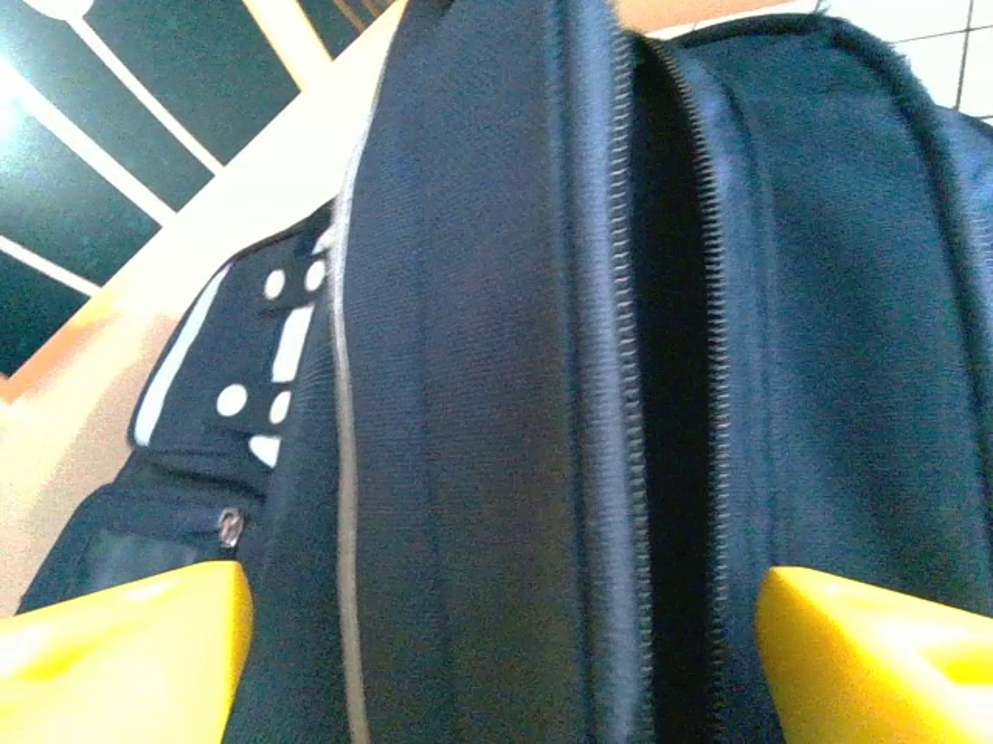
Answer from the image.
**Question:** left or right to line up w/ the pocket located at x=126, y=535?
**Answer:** Left.

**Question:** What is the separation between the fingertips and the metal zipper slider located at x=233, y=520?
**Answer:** 19.6 centimetres.

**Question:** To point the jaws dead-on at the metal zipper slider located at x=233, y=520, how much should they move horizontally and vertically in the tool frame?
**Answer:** 11.1 centimetres left, then 9.5 centimetres down.

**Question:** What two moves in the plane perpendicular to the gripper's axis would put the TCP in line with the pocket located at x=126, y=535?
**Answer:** 16.6 centimetres left, then 11.3 centimetres down.

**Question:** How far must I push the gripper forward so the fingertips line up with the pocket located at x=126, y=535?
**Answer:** 14.2 centimetres.

